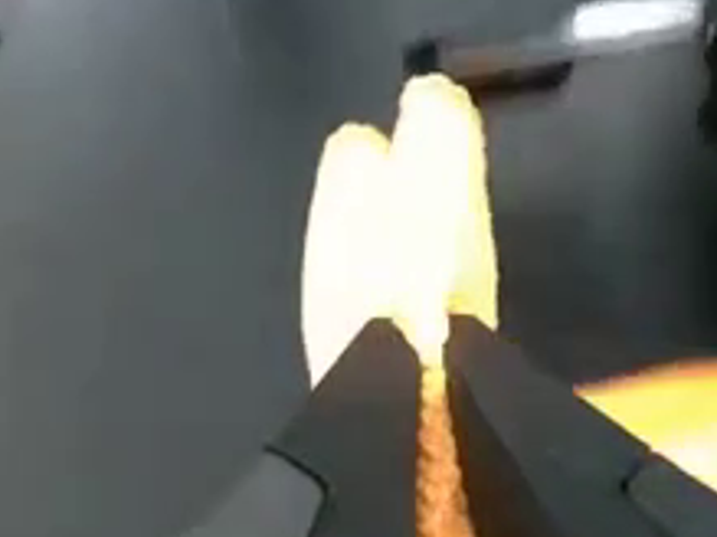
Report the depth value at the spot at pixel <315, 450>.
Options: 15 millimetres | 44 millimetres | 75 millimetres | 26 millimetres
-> 75 millimetres
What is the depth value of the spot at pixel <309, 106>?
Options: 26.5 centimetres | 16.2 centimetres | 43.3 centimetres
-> 26.5 centimetres
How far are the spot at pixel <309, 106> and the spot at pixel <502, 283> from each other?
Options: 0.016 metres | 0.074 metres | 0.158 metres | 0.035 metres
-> 0.074 metres
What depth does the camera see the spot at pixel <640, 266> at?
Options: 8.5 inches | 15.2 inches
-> 8.5 inches
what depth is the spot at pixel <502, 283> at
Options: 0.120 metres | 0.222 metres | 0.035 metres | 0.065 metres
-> 0.222 metres
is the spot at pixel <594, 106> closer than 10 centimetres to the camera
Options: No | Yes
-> No
